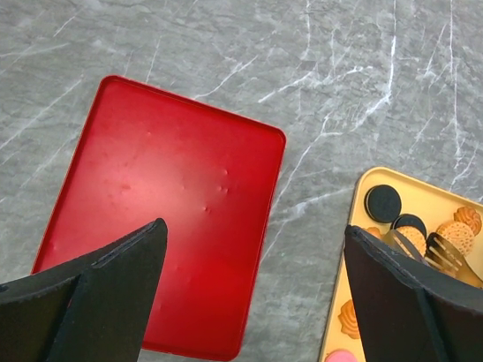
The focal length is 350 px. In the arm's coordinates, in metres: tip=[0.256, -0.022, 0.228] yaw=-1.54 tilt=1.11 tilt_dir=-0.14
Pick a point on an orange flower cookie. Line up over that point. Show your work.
Orange flower cookie: pixel (346, 316)
Spot straight below the gripper: (195, 247)
Offset right in the picture ≈ 0.166 m
Offset up in the picture ≈ -0.071 m
Picture right, in the arm's axes = (cos(yaw), sin(yaw)) = (cos(-1.54), sin(-1.54)) = (0.031, -1.000)
Picture up, in the arm's axes = (-sin(yaw), cos(yaw)) = (1.000, 0.031)
Move = offset right × picture right + offset up × picture up = 0.166 × (0.031, -1.000) + (-0.071) × (1.000, 0.031) = (-0.066, -0.168) m
Target = tip + move = (0.256, -0.022) + (-0.066, -0.168) = (0.190, -0.190) m
Distance to move = √((-0.066)² + (-0.168)²) = 0.180 m
Lined up already (within 0.02 m)? 0.180 ≥ 0.02, so no
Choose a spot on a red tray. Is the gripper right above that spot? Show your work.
Red tray: pixel (185, 162)
Spot straight below the gripper: (195, 247)
Offset right in the picture ≈ -0.014 m
Offset up in the picture ≈ 0.087 m
Picture right, in the arm's axes = (cos(yaw), sin(yaw)) = (cos(-1.54), sin(-1.54)) = (0.031, -1.000)
Picture up, in the arm's axes = (-sin(yaw), cos(yaw)) = (1.000, 0.031)
Move = offset right × picture right + offset up × picture up = -0.014 × (0.031, -1.000) + 0.087 × (1.000, 0.031) = (0.087, 0.017) m
Target = tip + move = (0.256, -0.022) + (0.087, 0.017) = (0.343, -0.005) m
Distance to move = √(0.087² + 0.017²) = 0.089 m
Lined up (within 0.02 m)? 0.089 ≥ 0.02, so no
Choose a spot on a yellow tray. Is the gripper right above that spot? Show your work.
Yellow tray: pixel (434, 205)
Spot straight below the gripper: (195, 247)
Offset right in the picture ≈ 0.300 m
Offset up in the picture ≈ 0.060 m
Picture right, in the arm's axes = (cos(yaw), sin(yaw)) = (cos(-1.54), sin(-1.54)) = (0.031, -1.000)
Picture up, in the arm's axes = (-sin(yaw), cos(yaw)) = (1.000, 0.031)
Move = offset right × picture right + offset up × picture up = 0.300 × (0.031, -1.000) + 0.060 × (1.000, 0.031) = (0.069, -0.298) m
Target = tip + move = (0.256, -0.022) + (0.069, -0.298) = (0.325, -0.320) m
Distance to move = √(0.069² + (-0.298)²) = 0.306 m
Lined up (within 0.02 m)? 0.306 ≥ 0.02, so no
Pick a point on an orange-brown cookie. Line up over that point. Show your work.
Orange-brown cookie: pixel (466, 214)
Spot straight below the gripper: (195, 247)
Offset right in the picture ≈ 0.342 m
Offset up in the picture ≈ 0.049 m
Picture right, in the arm's axes = (cos(yaw), sin(yaw)) = (cos(-1.54), sin(-1.54)) = (0.031, -1.000)
Picture up, in the arm's axes = (-sin(yaw), cos(yaw)) = (1.000, 0.031)
Move = offset right × picture right + offset up × picture up = 0.342 × (0.031, -1.000) + 0.049 × (1.000, 0.031) = (0.060, -0.340) m
Target = tip + move = (0.256, -0.022) + (0.060, -0.340) = (0.316, -0.362) m
Distance to move = √(0.060² + (-0.340)²) = 0.345 m
Lined up already (within 0.02 m)? 0.345 ≥ 0.02, so no
